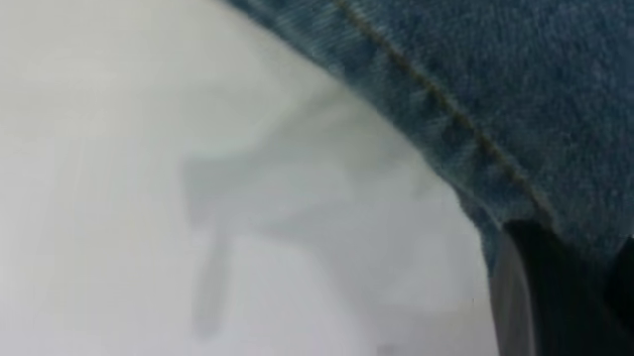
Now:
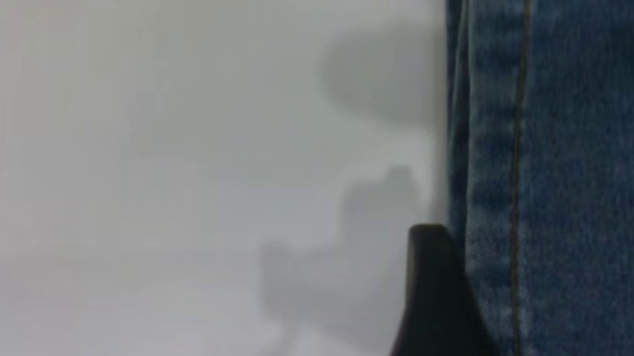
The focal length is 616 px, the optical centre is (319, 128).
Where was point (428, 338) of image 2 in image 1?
on the gripper
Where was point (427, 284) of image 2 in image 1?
on the gripper
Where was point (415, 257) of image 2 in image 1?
on the gripper
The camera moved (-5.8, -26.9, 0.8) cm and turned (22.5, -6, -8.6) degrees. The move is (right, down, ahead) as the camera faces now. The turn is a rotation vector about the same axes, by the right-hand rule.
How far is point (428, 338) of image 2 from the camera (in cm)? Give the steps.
In image 1: it moves with the camera, so can't triangulate
Estimated depth ≈ 8.6 cm
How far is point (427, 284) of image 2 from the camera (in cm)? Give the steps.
In image 1: it moves with the camera, so can't triangulate
Estimated depth ≈ 10.0 cm
